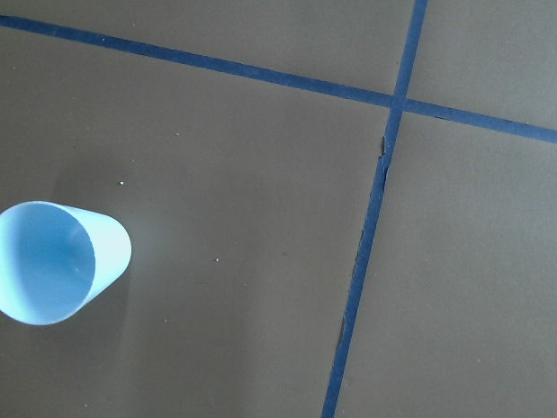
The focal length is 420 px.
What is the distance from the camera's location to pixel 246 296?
34.3 cm

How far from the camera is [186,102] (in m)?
0.342

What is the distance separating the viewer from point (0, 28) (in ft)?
1.132

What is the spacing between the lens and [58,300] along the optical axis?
0.976 feet

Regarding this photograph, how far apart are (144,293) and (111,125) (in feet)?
0.463

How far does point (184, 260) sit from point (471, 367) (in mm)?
251

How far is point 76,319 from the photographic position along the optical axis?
1.141ft

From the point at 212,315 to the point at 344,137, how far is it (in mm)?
182

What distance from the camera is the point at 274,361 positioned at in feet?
1.127

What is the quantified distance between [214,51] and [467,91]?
0.208 m

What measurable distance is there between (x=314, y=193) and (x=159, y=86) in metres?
0.155

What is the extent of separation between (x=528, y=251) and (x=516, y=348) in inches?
3.12

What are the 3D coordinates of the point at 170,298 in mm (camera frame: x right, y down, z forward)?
(-89, 74, 345)

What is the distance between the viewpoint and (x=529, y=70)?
1.095 feet

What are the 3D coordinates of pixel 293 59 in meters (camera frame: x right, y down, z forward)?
(0.012, -0.122, 0.339)

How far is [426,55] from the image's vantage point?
1.102 ft

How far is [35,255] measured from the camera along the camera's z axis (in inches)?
12.28

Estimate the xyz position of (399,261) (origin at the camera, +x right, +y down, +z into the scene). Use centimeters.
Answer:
(9.8, 4.3, 33.9)
